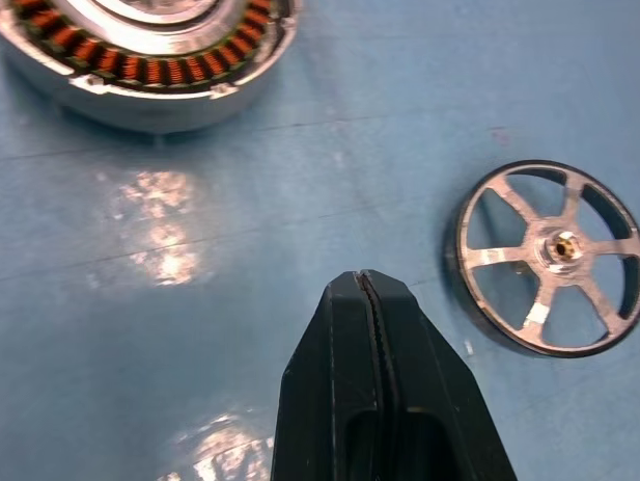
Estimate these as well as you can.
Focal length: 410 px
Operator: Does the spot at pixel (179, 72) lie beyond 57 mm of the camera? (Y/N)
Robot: Y
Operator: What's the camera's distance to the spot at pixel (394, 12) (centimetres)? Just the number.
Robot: 20.4
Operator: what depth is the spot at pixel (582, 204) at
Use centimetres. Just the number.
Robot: 22.2
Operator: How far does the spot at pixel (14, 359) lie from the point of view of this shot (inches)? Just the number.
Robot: 5.0
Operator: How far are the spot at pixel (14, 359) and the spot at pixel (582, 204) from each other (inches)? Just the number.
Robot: 10.4
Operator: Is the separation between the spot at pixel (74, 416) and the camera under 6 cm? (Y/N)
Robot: N
